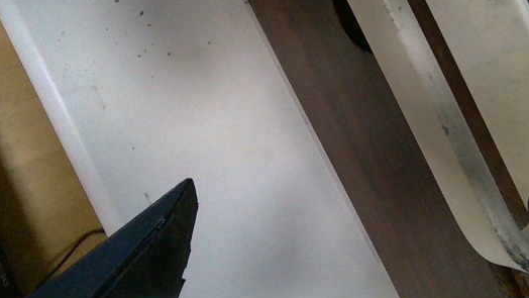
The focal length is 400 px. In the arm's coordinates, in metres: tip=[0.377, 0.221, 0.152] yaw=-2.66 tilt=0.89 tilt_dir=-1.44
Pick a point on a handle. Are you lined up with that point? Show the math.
Handle: pixel (402, 54)
Where the gripper would land if it went straight down: (228, 203)
Gap right in the picture ≈ 0.005 m
Gap up in the picture ≈ 0.030 m
Picture right, in the arm's axes = (cos(yaw), sin(yaw)) = (cos(-2.66), sin(-2.66)) = (-0.886, -0.463)
Picture up, in the arm's axes = (-sin(yaw), cos(yaw)) = (0.463, -0.886)
Move = gap right × picture right + gap up × picture up = 0.005 × (-0.886, -0.463) + 0.030 × (0.463, -0.886) = (0.009, -0.029) m
Target = tip + move = (0.377, 0.221) + (0.009, -0.029) = (0.386, 0.192) m
Length of the move = √(0.009² + (-0.029)²) = 0.030 m
Lined up (within 0.02 m)? 0.030 ≥ 0.02, so no
